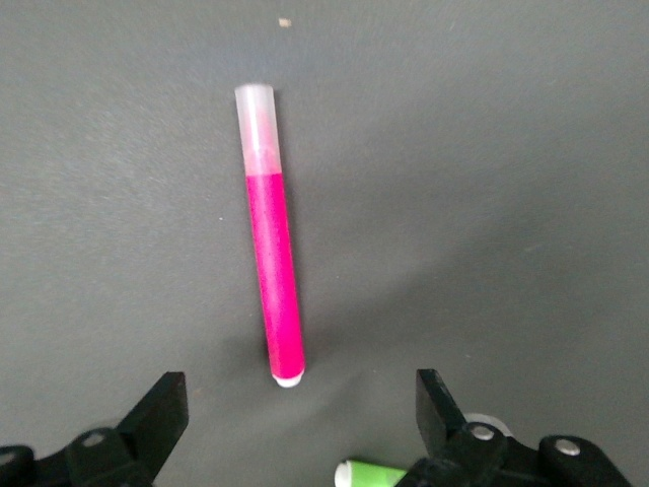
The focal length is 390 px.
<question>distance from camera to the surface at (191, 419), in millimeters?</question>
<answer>194 millimeters or so.</answer>
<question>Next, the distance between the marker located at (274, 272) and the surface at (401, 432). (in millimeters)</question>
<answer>Roughly 111 millimeters.</answer>
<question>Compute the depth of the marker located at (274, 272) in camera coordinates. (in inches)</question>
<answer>Depth: 6.7 inches.</answer>
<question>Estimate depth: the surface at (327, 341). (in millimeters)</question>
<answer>About 191 millimeters.</answer>
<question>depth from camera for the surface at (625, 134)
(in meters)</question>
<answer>Its depth is about 0.183 meters.</answer>
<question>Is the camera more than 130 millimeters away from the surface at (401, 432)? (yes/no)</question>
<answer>Yes.</answer>
